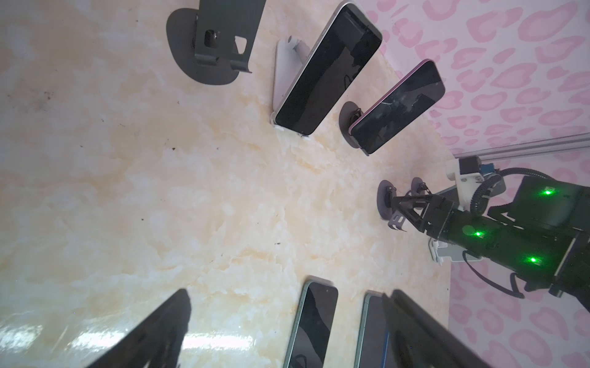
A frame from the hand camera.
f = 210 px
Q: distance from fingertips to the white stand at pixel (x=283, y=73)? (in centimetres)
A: about 29.5 cm
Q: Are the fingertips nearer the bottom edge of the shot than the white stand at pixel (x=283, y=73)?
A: yes
